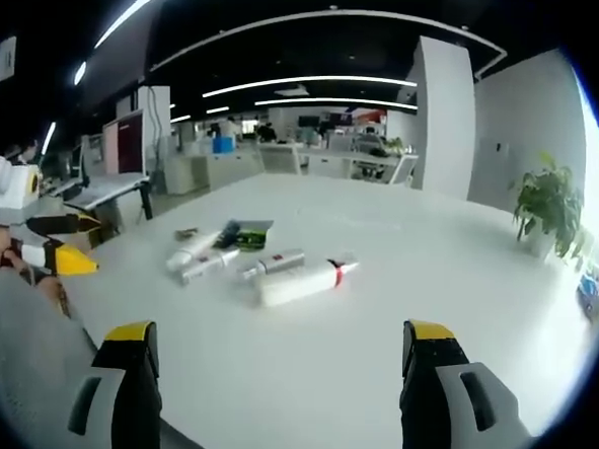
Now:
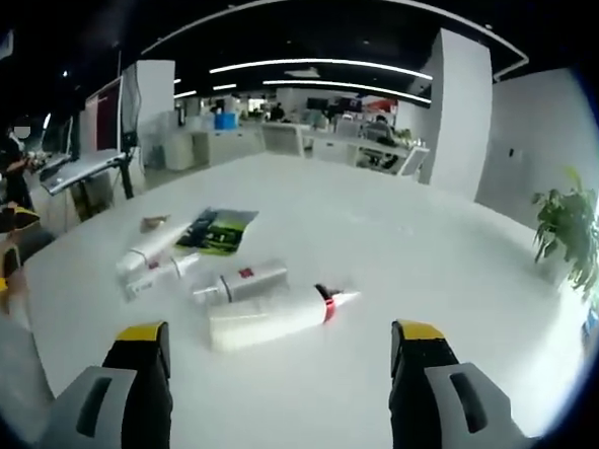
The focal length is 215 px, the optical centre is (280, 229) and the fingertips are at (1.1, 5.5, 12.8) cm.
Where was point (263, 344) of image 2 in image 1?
[294, 301]
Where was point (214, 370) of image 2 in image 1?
[261, 321]
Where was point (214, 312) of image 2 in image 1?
[261, 278]
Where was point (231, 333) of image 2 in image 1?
[272, 294]
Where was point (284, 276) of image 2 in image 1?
[302, 259]
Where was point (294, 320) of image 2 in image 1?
[314, 284]
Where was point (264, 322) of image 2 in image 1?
[294, 286]
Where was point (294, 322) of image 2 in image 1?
[315, 285]
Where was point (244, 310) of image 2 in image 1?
[281, 277]
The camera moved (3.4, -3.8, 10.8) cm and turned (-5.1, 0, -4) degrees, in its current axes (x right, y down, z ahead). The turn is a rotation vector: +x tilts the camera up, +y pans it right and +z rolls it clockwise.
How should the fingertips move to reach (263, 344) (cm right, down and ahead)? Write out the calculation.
In image 1: (294, 301)
Lens distortion: too large to triangulate
Depth: about 19.9 cm
Right of the camera: about -1.7 cm
Down from the camera: about 11.9 cm
From the fingertips = (right, down, depth) - fingertips = (-1.7, 11.9, 19.9) - (1.1, 5.5, 12.8) = (-2.8, 6.4, 7.1) cm
Between the fingers? no
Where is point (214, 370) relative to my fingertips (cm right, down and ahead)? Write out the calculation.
In image 1: (261, 321)
Lens distortion: too large to triangulate
Depth: about 16.7 cm
Right of the camera: about -6.3 cm
Down from the camera: about 13.6 cm
From the fingertips = (right, down, depth) - fingertips = (-6.3, 13.6, 16.7) - (1.1, 5.5, 12.8) = (-7.4, 8.1, 3.9) cm
Between the fingers? no
